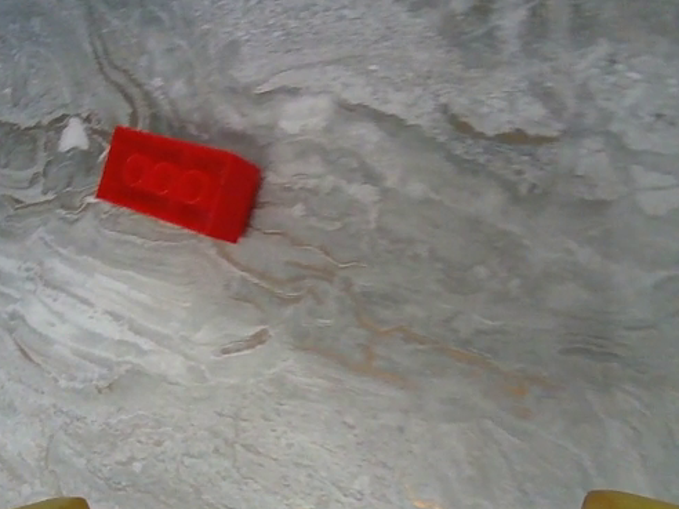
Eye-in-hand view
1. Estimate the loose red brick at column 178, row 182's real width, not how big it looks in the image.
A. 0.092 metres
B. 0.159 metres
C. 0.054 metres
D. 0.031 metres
D
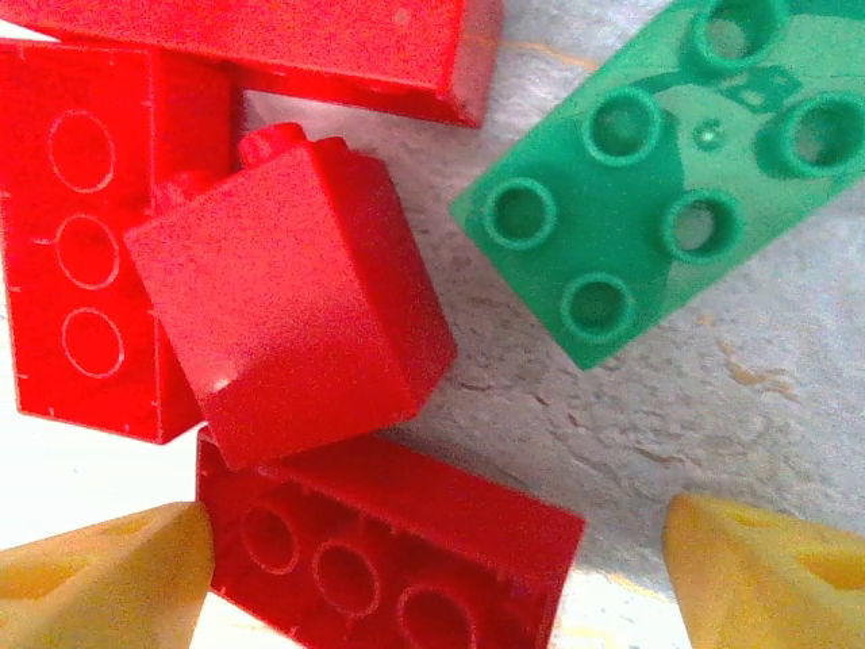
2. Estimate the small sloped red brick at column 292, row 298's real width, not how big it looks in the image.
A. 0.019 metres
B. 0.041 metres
B
